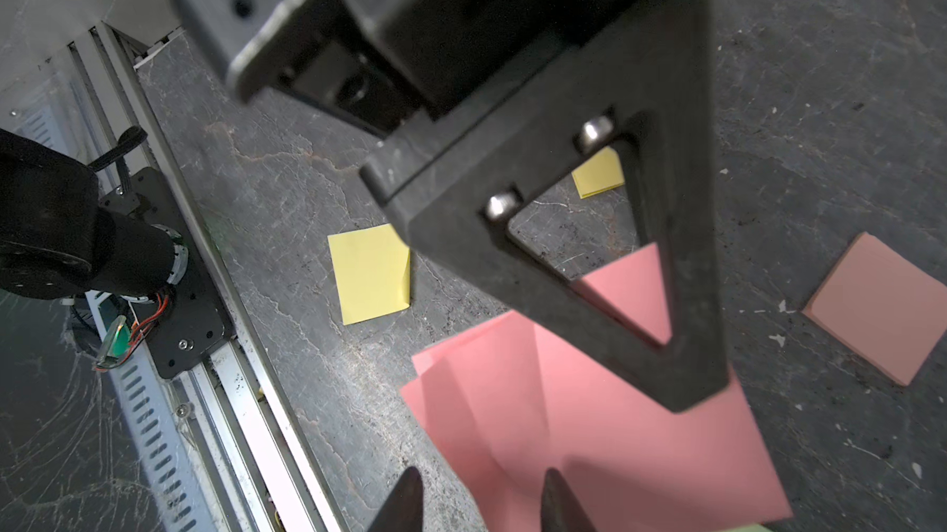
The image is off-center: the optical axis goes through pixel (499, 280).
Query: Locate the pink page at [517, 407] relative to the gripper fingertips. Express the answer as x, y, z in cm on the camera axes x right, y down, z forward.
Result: 0.8, -1.9, 0.1
